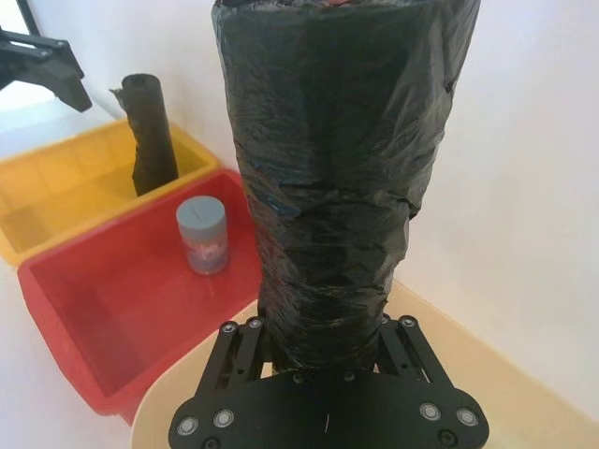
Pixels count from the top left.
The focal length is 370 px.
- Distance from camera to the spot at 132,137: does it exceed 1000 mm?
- No
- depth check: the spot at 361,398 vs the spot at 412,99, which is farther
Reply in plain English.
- From the camera's viewpoint, the farther of the spot at 361,398 and the spot at 412,99 is the spot at 361,398.
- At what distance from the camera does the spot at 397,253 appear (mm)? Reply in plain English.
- Looking through the camera, the spot at 397,253 is about 103 mm away.
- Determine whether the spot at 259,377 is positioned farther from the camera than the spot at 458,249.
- No
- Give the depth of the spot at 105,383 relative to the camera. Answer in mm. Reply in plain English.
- In camera coordinates, the spot at 105,383 has a depth of 281 mm.
